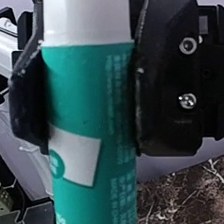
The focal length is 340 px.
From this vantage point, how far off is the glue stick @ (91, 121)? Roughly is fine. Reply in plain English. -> From the lens, the glue stick @ (91, 121) is about 8 centimetres away.
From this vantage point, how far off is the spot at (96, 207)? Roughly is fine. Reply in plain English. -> From the lens, the spot at (96, 207) is about 8 centimetres away.
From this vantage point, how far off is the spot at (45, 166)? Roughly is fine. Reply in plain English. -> From the lens, the spot at (45, 166) is about 52 centimetres away.
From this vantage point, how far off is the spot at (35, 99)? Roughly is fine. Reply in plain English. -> From the lens, the spot at (35, 99) is about 8 centimetres away.
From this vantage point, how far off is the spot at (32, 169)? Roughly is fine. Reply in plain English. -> From the lens, the spot at (32, 169) is about 82 centimetres away.
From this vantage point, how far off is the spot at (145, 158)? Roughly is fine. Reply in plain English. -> From the lens, the spot at (145, 158) is about 76 centimetres away.
